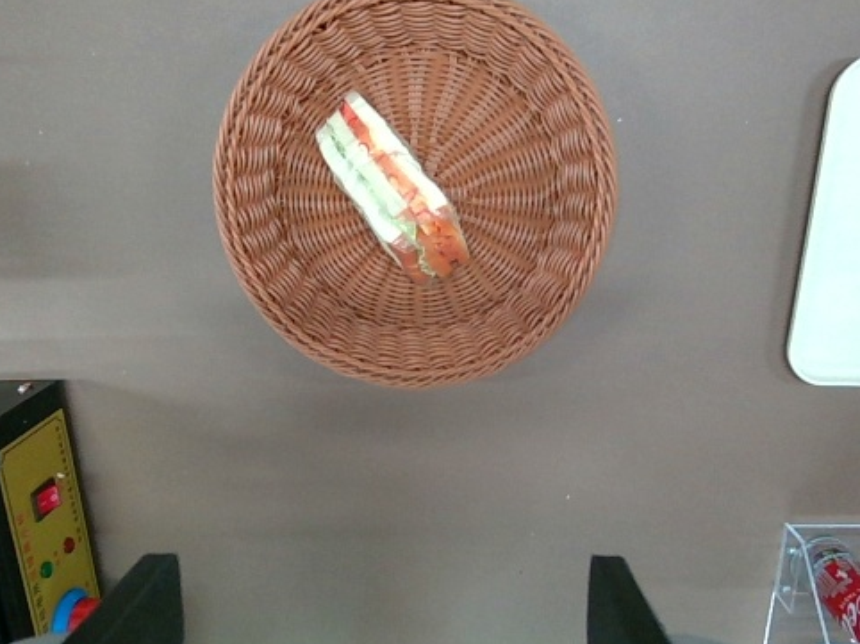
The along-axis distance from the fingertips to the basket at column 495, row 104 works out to 15.6 in.
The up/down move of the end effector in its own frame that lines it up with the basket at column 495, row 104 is 6.8 in up.
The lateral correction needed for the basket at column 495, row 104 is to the right.
